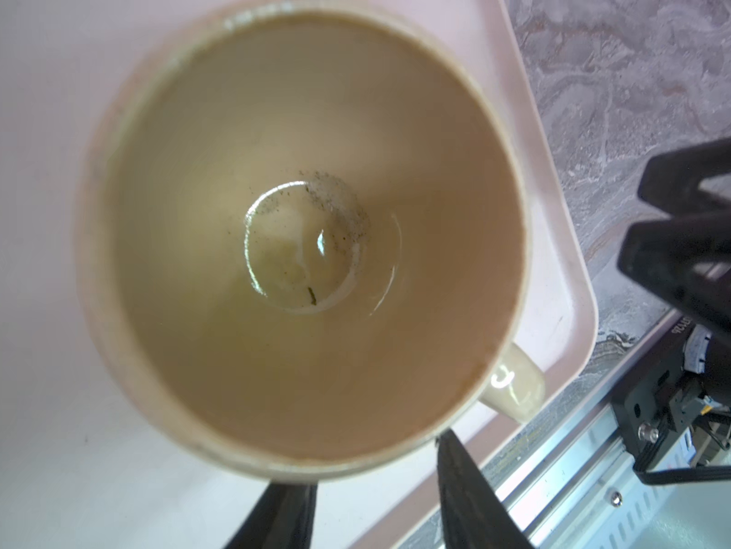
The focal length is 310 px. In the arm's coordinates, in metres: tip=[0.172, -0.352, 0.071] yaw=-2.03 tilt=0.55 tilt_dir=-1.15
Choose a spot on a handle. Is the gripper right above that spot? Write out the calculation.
Handle: at (515, 391)
Going straight down, the gripper lands at: (332, 375)
Error right in the picture ~ 0.036 m
Error up in the picture ~ 0.018 m (as if seen from straight overhead; perspective puts the point's pixel below the landing spot)
Picture right, in the arm's axes = (cos(yaw), sin(yaw)) = (cos(-2.03), sin(-2.03)) = (-0.443, -0.896)
Picture up, in the arm's axes = (-sin(yaw), cos(yaw)) = (0.896, -0.443)
Move = error right * picture right + error up * picture up = 0.036 * (-0.443, -0.896) + 0.018 * (0.896, -0.443) = (0.000, -0.040) m
Target = tip + move = (0.172, -0.352) + (0.000, -0.040) = (0.172, -0.392) m
Length of the move = sqrt(0.000**2 + (-0.040)**2) = 0.040 m
Lined up (within 0.02 m)? 0.040 >= 0.02, so no
